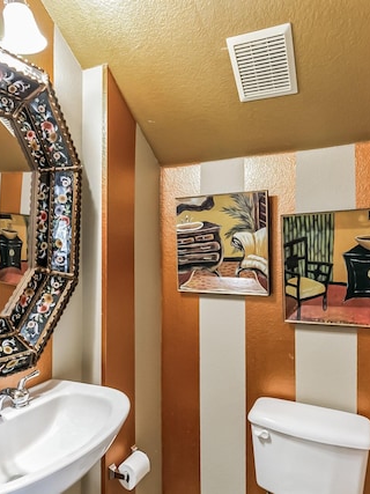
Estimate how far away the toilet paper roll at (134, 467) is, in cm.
123.3
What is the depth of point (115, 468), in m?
1.23
